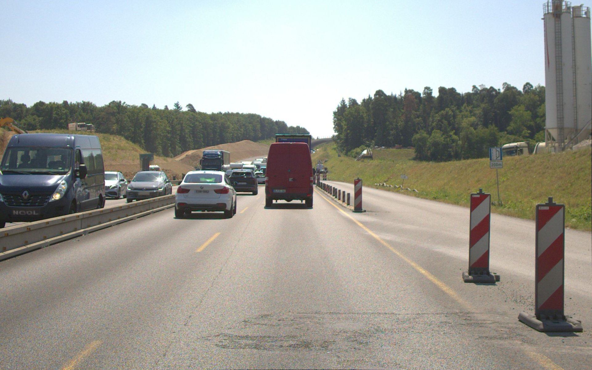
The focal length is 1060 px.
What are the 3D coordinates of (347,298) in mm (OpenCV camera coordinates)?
(633, 1394, 12610)

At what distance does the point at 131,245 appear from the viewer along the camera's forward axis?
20.8m

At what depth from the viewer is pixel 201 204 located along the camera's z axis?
3209 centimetres

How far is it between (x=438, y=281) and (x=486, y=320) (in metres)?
3.96

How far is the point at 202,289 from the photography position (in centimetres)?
1353

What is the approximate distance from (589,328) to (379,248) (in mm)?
10669

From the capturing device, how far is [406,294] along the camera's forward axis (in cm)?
1317

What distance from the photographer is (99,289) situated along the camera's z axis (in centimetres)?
1359

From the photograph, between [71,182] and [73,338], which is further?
[71,182]

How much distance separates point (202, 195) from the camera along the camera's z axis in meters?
32.1

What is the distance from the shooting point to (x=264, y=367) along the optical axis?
8.18 m

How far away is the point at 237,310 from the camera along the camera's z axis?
11.4 metres

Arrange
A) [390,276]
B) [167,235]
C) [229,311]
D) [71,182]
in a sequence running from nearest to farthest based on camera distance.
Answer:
[229,311] → [390,276] → [167,235] → [71,182]

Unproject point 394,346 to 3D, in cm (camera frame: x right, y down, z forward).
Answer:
(88, 144, 929)

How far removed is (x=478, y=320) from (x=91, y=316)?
401cm

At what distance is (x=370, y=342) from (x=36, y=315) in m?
3.66

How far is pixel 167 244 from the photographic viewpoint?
20.9 m

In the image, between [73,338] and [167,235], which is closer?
[73,338]

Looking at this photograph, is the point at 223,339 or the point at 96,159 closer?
the point at 223,339

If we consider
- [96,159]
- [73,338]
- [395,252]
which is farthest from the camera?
[96,159]

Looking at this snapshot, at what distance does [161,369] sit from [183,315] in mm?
2995

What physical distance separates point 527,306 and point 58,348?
561cm

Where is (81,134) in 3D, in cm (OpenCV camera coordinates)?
(-567, -124, 2821)
